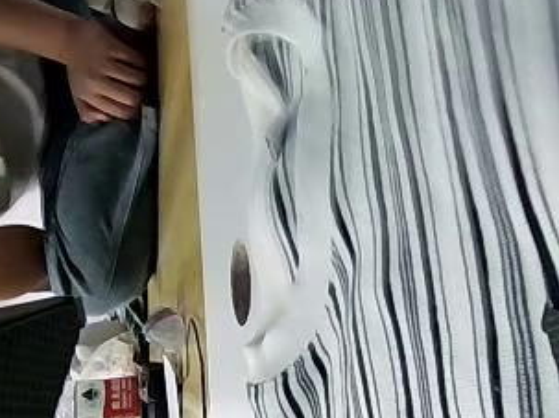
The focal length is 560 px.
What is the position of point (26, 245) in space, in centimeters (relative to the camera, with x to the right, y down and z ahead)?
(-39.2, 6.1, 90.9)

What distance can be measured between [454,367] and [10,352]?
0.293 feet

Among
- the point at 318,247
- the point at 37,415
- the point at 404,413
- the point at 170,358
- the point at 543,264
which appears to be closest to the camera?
the point at 37,415

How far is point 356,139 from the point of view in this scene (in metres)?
0.17

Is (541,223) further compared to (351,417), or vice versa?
(351,417)

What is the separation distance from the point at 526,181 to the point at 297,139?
0.344ft

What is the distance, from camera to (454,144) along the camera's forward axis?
12.8 centimetres

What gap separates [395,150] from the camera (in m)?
0.15

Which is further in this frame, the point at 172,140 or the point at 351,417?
the point at 172,140

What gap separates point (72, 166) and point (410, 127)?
0.79 meters

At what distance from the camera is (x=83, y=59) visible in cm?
81.6

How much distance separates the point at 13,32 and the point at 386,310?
0.83 metres

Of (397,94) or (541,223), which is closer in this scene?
(541,223)

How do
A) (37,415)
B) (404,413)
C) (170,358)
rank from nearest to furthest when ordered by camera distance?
1. (37,415)
2. (404,413)
3. (170,358)

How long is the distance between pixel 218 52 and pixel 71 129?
66.7cm

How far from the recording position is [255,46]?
243 mm

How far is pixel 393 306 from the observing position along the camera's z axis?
144mm

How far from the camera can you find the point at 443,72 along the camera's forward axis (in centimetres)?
13.5

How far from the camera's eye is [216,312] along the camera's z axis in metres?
0.39

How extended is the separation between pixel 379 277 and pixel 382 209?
0.062ft

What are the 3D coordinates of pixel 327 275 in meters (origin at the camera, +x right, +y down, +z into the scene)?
(0.015, 0.021, 0.176)

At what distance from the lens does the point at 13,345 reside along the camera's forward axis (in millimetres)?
76

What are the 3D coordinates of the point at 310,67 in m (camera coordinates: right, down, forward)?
(0.011, -0.048, 0.202)
